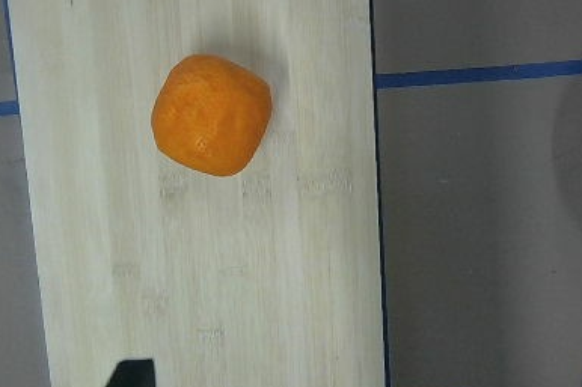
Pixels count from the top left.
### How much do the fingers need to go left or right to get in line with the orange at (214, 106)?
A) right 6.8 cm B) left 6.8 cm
B)

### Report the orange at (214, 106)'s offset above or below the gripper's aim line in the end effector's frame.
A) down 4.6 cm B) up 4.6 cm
B)

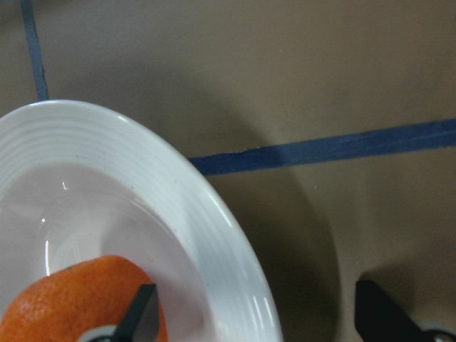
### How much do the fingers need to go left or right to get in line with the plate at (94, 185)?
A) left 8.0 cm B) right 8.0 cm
A)

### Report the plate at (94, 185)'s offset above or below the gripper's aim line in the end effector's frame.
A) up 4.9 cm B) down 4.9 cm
A)

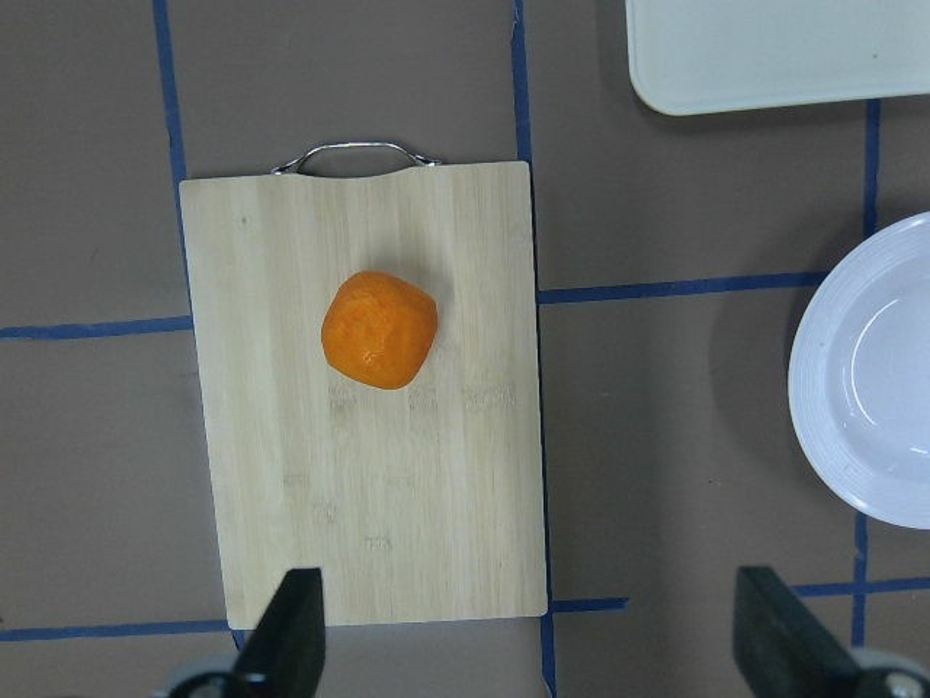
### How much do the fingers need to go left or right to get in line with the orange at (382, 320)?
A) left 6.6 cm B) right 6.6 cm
A)

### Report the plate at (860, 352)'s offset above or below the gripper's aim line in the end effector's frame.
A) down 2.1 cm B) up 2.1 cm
B)

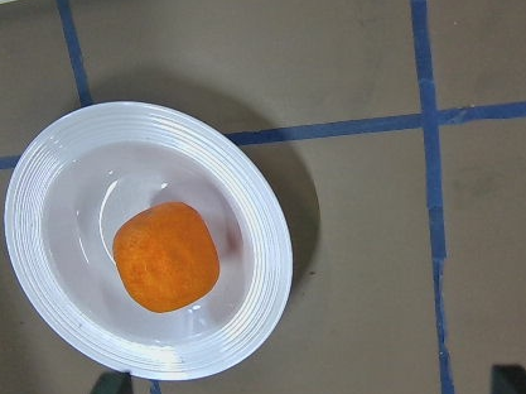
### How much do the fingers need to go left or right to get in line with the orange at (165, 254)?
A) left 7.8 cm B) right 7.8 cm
A)

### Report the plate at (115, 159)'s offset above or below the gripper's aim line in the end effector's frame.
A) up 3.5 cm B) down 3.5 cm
A)

